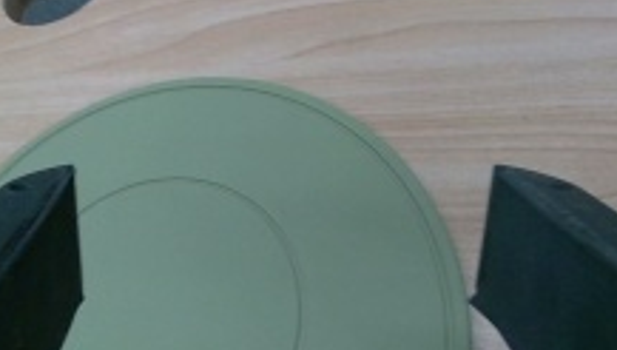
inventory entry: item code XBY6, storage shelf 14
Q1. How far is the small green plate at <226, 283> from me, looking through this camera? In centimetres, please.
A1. 16 cm

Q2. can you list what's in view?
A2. there's a flat round green disc like a plate or mat, a pale wood-grain surface, two dark gripper fingers, and part of something dark and rounded at the top left.

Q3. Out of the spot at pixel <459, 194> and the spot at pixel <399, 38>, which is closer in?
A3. the spot at pixel <459, 194>

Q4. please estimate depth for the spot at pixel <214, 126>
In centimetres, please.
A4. 19 cm

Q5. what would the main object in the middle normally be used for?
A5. it looks like a plate or a mat, so it'd be for serving food or setting things on.

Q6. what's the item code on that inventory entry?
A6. the item code is XBY6.

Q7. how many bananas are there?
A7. none that i can see

